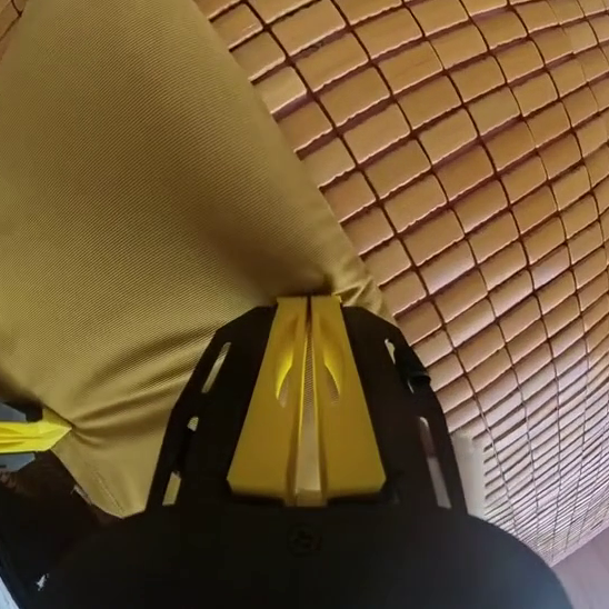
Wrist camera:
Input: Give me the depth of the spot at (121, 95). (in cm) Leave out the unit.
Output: 11.6
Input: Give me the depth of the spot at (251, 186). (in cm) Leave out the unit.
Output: 13.9
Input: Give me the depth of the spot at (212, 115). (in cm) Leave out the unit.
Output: 12.5
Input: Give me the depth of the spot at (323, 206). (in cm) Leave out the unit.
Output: 14.5
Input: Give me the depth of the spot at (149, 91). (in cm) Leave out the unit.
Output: 11.7
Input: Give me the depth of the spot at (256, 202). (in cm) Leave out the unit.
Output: 14.2
